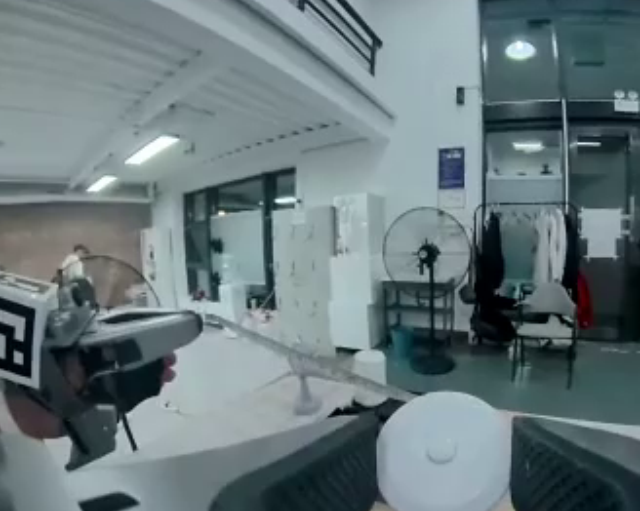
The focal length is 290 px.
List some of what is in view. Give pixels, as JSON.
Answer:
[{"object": "tape measure", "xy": [443, 457]}]

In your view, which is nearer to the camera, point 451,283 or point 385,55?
point 451,283

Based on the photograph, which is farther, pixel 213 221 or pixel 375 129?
pixel 213 221

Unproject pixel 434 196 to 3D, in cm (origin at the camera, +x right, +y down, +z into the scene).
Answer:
(118.0, -66.1, 298.6)

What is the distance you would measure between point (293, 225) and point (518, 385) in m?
2.933

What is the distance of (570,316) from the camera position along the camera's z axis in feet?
5.848

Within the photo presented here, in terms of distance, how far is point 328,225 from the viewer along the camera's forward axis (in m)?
3.364

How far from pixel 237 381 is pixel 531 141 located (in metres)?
4.032

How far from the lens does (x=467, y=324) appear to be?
283.8cm

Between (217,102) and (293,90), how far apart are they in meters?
1.206

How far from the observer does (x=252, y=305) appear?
5085 mm

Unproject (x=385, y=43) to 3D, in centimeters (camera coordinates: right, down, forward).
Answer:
(60.4, -266.1, 328.9)

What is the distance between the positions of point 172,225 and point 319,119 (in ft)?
13.286

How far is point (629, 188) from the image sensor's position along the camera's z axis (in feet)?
6.173

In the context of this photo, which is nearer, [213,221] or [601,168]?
[601,168]

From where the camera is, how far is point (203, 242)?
19.511ft

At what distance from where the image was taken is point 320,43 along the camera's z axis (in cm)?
217.6

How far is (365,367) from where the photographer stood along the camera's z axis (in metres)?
0.598
